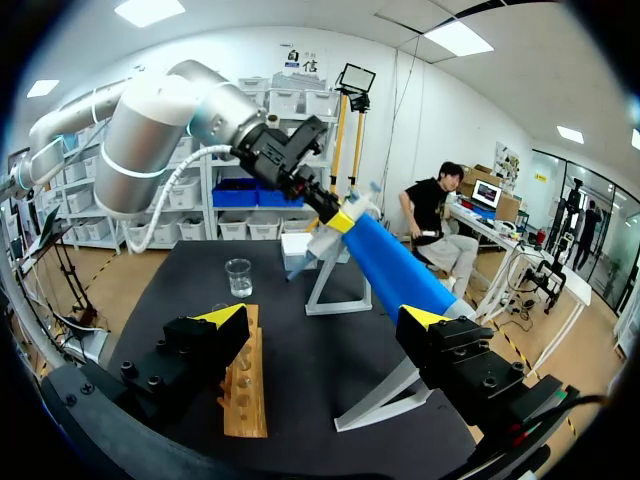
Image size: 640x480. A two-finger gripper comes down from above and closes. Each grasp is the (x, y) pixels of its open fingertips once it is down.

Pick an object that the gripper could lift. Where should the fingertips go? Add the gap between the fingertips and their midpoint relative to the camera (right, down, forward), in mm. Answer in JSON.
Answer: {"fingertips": [[223, 277], [255, 273]], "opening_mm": 83, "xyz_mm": [-213, 105, 495]}

